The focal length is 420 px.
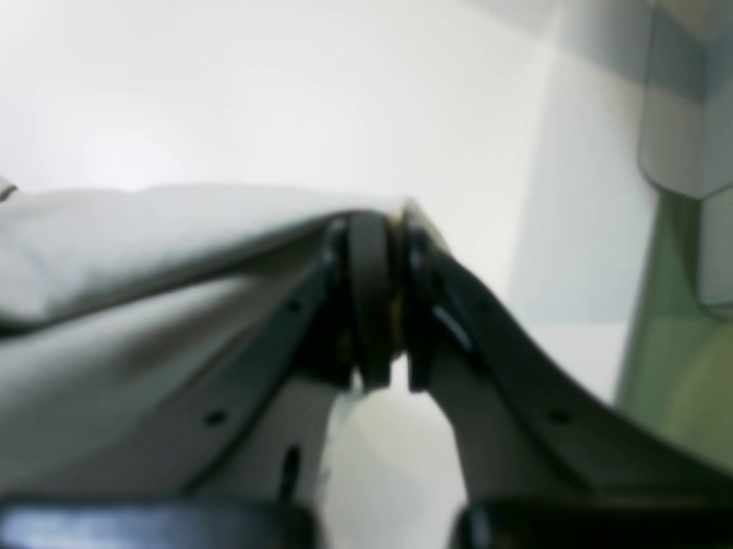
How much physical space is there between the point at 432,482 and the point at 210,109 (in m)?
0.316

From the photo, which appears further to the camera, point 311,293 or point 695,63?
point 695,63

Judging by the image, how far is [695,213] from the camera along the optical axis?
1.173 feet

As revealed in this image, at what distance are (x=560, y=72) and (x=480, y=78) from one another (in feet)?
0.281

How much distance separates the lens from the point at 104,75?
1.060ft

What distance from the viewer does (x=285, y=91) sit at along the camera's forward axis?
1.121 ft

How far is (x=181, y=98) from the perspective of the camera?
32.7cm

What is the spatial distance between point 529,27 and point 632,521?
18.52 inches

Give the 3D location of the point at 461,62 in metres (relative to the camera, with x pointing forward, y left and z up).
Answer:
(0.375, -0.087, 0.193)

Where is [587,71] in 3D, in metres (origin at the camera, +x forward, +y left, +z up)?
(0.395, -0.217, 0.199)

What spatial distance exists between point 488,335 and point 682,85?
0.489 m

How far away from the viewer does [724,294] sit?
0.309 m

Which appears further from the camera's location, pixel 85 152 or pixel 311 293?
pixel 85 152

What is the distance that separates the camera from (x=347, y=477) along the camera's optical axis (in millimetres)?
272

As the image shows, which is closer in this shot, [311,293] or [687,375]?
[311,293]

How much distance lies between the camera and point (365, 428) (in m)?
0.282

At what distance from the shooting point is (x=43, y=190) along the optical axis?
0.297 m

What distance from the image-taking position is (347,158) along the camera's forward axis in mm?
334

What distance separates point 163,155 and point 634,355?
388 millimetres

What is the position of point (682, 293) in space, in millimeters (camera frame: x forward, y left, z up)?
(333, -265, -16)
